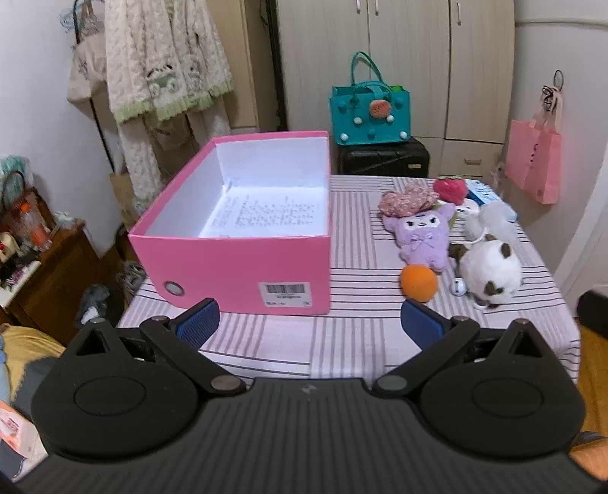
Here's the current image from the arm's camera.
Q1. If I'm looking through this camera, how far away is the spot at <414, 363>? Use centimetres.
A1. 6.4 cm

Q2. Distance from the spot at <464, 134> to the spot at <503, 166>? Use centimetres.
A2. 24.5 cm

Q3. I'm trying to tell which is farther from the camera, the spot at <392, 243> or the spot at <384, 309>.
A3. the spot at <392, 243>

Q4. Could you check if the spot at <464, 134> is closer to the camera than 200 cm? Write 1 for yes and 0 for no.
A4. 1

Q5. Estimate the distance from the camera to the spot at <370, 328>. Use centimetres.
A5. 27.4 cm

